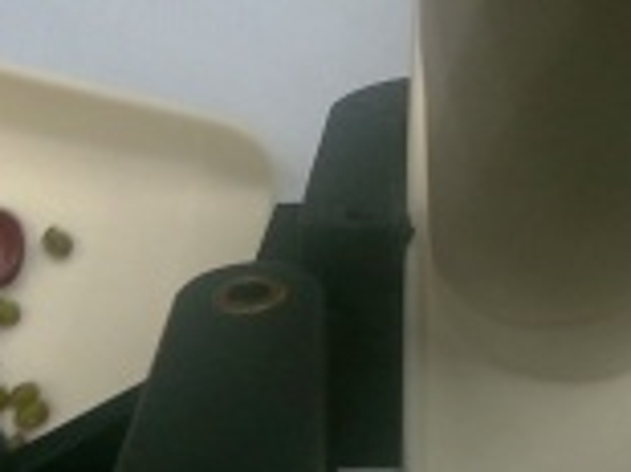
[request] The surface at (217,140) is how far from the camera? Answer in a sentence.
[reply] The camera is separated from the surface at (217,140) by 7.4 inches.
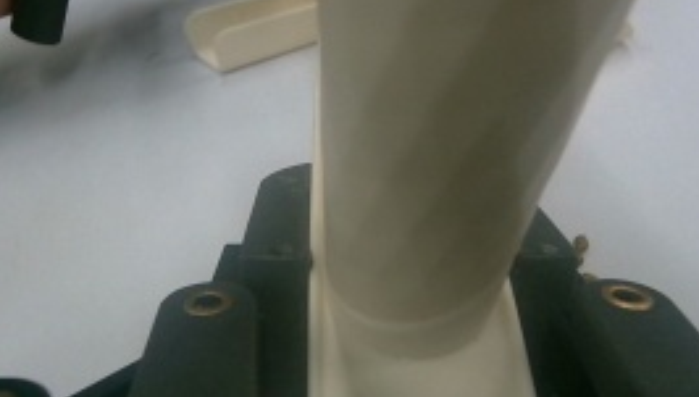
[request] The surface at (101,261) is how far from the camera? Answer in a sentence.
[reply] The camera is separated from the surface at (101,261) by 8.8 inches.
